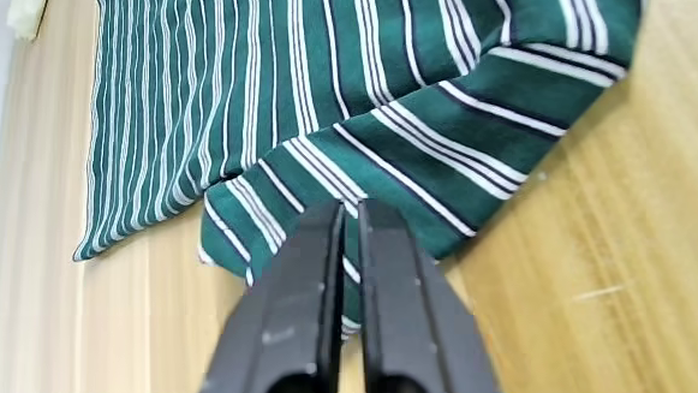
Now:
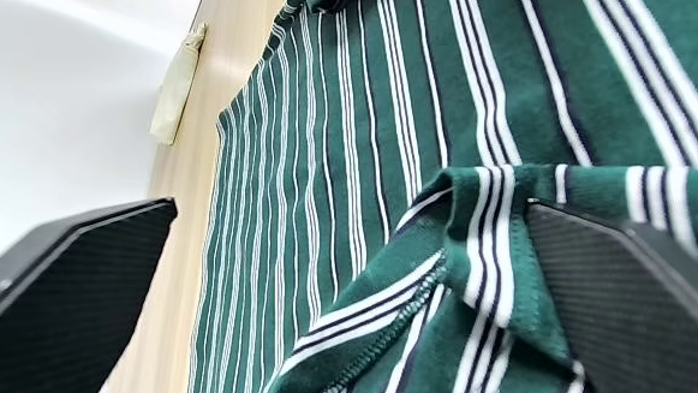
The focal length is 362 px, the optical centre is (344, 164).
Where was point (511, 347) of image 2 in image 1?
moved
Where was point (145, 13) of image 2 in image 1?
out of view
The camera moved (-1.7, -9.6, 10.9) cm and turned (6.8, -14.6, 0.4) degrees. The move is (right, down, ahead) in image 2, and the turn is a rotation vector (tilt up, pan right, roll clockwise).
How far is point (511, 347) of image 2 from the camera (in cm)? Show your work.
In image 1: it moved, so can't triangulate
Depth by eye ≈ 8.6 cm
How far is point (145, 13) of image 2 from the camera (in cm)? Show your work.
In image 1: out of view, so can't triangulate
Depth by eye ≈ 76.5 cm
